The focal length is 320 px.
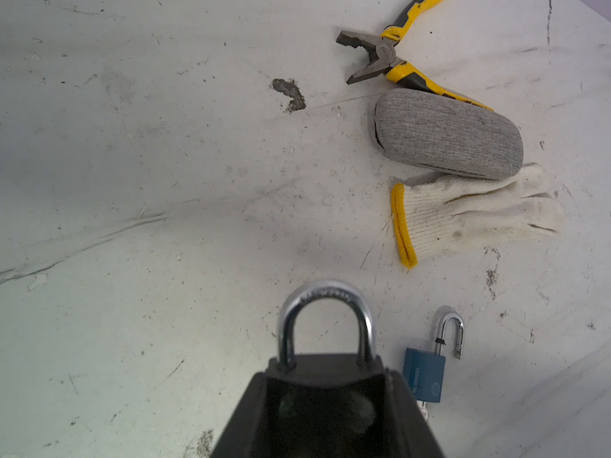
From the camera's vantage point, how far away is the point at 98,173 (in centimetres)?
22.1

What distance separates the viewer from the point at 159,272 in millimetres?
227

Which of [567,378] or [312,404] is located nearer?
[312,404]

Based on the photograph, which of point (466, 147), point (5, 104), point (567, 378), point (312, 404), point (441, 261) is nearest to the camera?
point (312, 404)

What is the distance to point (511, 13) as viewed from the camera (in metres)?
0.358

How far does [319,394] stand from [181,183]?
19.1cm

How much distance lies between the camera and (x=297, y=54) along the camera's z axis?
270 mm

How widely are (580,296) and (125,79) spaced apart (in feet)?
1.589

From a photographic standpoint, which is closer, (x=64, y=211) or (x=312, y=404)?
(x=312, y=404)

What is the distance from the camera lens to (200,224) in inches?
9.32

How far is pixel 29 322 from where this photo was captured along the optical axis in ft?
0.674

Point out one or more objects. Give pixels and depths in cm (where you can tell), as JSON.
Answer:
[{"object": "grey case", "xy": [448, 133], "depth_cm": 26.6}, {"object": "closed silver shackle", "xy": [325, 314]}, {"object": "white glove", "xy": [470, 213], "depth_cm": 29.1}, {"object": "black padlock", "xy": [325, 423], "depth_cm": 8.1}, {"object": "small blue padlock", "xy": [424, 374], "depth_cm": 26.6}]

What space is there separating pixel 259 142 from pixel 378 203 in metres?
0.111

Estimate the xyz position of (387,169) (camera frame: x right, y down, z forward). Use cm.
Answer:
(7.5, -5.1, 28.8)

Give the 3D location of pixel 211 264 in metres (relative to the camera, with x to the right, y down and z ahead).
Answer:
(-0.065, 0.023, 0.237)

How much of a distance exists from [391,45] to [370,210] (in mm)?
142

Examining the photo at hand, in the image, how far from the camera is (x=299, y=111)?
0.873 ft

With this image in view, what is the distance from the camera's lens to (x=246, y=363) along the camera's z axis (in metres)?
0.239
